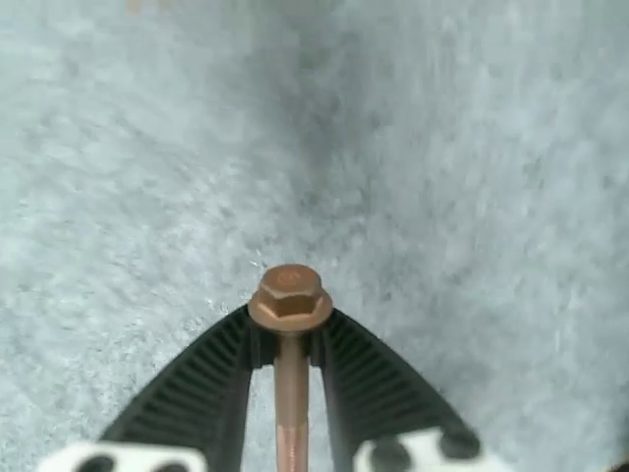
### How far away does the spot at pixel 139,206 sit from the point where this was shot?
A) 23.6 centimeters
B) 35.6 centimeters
A) 23.6 centimeters

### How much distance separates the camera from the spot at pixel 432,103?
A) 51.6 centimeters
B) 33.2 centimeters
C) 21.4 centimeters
C) 21.4 centimeters

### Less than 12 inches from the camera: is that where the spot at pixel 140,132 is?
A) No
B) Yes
B) Yes

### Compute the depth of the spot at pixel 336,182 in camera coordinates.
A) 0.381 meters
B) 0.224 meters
B) 0.224 meters

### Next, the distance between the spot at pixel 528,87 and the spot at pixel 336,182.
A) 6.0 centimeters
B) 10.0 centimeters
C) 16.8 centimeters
B) 10.0 centimeters

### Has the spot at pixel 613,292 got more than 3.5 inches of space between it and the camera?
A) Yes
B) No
A) Yes

